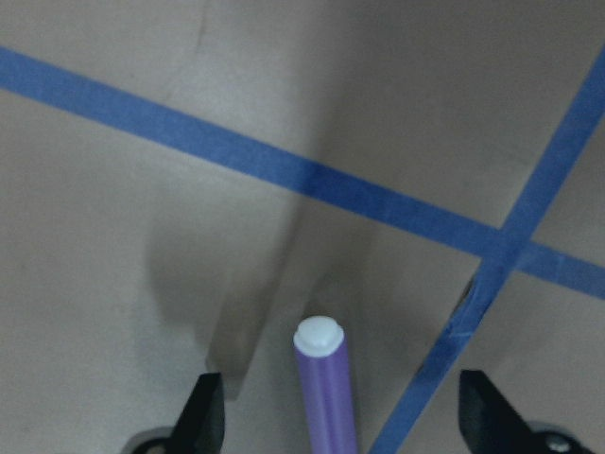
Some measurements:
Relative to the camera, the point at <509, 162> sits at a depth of 121 millimetres.
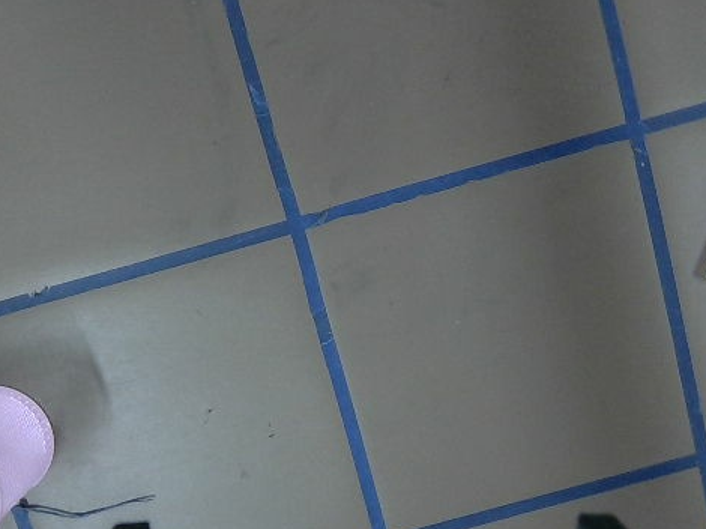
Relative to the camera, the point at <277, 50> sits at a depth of 465 millimetres.
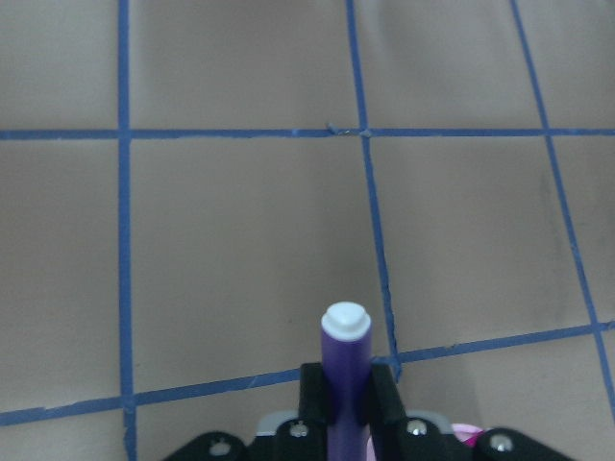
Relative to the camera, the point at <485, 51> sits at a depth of 563 millimetres.
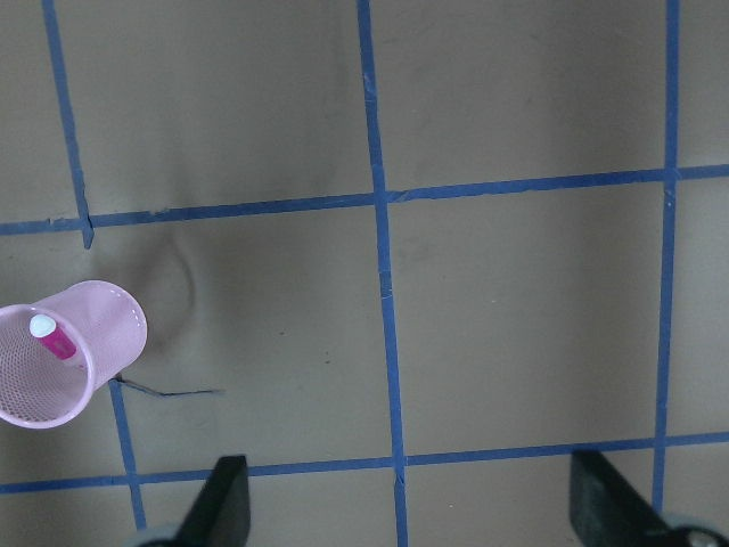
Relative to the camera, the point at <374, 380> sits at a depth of 467 millimetres.
